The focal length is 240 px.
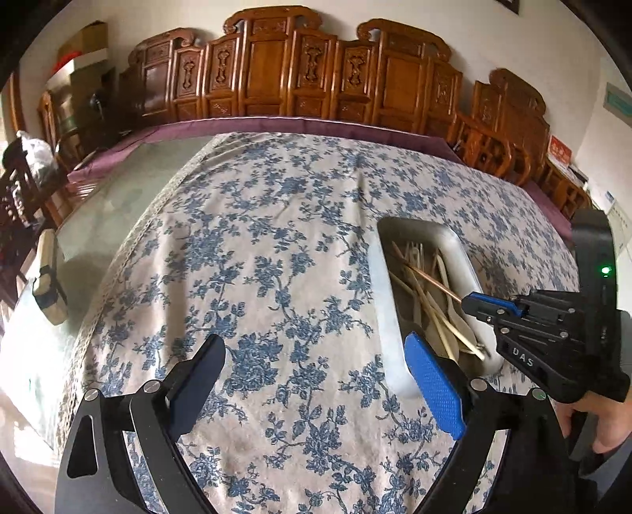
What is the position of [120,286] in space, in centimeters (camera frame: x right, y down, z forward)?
(-26.5, 2.3, 25.1)

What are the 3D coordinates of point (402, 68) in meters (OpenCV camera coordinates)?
(0.447, -1.027, 0.871)

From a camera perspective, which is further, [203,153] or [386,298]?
[203,153]

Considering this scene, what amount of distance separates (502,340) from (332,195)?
0.344 meters

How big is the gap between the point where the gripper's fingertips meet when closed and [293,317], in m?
0.128

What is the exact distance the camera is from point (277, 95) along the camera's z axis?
100.7 centimetres

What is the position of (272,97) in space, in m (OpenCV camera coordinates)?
(-0.221, -0.882, 1.014)

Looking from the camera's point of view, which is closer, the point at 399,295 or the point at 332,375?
the point at 332,375

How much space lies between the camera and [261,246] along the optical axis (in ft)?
1.038

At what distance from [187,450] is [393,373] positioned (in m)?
0.206

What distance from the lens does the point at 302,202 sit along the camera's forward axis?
0.384 m

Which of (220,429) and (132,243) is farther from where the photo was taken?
(132,243)

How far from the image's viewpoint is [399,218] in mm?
294

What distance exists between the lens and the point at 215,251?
0.305 m

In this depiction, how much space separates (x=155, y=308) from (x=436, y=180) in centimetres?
60.4

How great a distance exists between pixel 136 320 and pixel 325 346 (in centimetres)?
22.3

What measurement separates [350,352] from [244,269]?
0.158 m

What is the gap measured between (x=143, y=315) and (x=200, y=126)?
1.106m

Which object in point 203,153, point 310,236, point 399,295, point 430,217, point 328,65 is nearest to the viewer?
point 399,295

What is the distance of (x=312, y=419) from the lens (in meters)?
0.189

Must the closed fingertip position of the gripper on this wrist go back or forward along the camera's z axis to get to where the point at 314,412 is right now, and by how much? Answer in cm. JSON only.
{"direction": "forward", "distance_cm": 6.2}

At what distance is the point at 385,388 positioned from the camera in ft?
0.694

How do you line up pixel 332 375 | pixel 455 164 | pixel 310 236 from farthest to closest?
pixel 455 164, pixel 310 236, pixel 332 375

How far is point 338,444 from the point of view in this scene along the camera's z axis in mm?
174

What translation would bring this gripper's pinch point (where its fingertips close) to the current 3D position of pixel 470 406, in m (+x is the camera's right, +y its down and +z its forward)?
(0.051, 0.011, -0.072)

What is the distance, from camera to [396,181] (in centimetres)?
46.6

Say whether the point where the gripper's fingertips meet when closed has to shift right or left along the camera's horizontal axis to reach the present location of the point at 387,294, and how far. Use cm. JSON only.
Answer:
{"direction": "right", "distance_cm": 7.0}
